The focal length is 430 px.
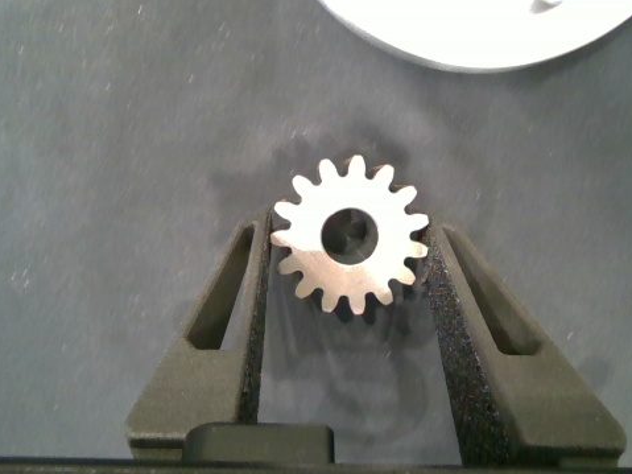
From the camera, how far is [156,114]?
0.421 ft

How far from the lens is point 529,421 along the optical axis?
0.067 m

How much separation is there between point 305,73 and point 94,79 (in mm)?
63

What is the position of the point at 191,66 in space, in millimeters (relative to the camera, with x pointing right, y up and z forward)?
(-37, 51, 127)

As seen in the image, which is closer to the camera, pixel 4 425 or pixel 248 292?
pixel 248 292

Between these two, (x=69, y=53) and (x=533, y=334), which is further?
(x=69, y=53)

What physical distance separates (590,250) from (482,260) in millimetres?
67

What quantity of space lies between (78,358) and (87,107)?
0.080m

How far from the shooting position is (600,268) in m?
0.144

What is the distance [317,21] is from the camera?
0.128 meters

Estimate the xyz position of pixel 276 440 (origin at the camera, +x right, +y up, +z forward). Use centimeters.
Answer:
(-0.6, -2.9, 6.1)

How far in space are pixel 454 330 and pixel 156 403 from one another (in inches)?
2.43

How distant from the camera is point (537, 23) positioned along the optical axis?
126mm

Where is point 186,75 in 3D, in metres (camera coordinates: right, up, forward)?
(-0.039, 0.048, 0.128)

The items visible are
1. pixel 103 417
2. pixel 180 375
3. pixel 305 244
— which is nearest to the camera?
pixel 180 375

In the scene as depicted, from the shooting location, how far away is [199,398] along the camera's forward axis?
0.068 metres

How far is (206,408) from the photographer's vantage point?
0.067 metres

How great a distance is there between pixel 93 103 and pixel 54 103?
1.1 cm

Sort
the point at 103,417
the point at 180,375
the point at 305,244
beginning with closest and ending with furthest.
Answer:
the point at 180,375 < the point at 305,244 < the point at 103,417

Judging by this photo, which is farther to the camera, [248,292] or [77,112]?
[77,112]

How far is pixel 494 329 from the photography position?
0.092m

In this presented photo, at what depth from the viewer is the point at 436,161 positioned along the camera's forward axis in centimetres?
13.6
